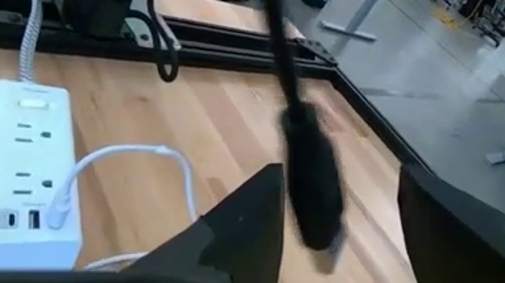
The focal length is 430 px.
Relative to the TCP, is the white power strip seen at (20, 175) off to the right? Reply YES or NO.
NO
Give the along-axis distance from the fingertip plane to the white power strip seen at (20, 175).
4.5 inches
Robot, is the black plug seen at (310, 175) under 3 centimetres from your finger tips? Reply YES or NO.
YES
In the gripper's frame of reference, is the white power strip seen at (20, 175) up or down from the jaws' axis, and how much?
down by 2.6 inches
